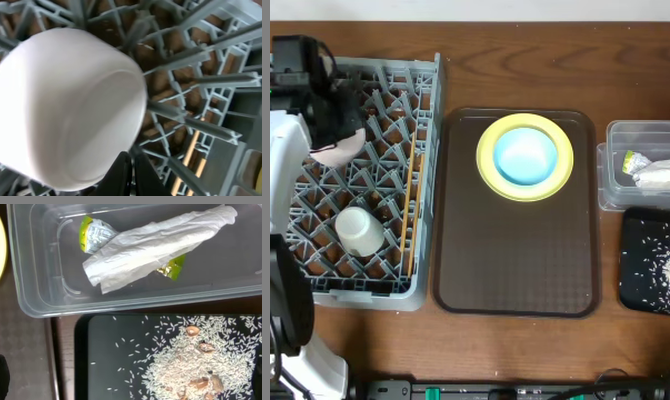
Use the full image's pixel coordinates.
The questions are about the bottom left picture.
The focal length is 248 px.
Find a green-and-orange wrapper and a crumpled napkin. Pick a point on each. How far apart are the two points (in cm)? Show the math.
Green-and-orange wrapper: pixel (93, 230), depth: about 31.0 cm
Crumpled napkin: pixel (151, 238), depth: about 29.8 cm
Offset in the image plane: about 7.4 cm
Depth offset = 31.0 - 29.8 = 1.2 cm
Total distance = sqrt(offset in the image plane^2 + depth offset^2) = sqrt(7.4^2 + 1.2^2) = 7.5 cm
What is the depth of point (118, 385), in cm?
34.1
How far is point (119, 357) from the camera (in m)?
0.34
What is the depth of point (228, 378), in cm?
33.6
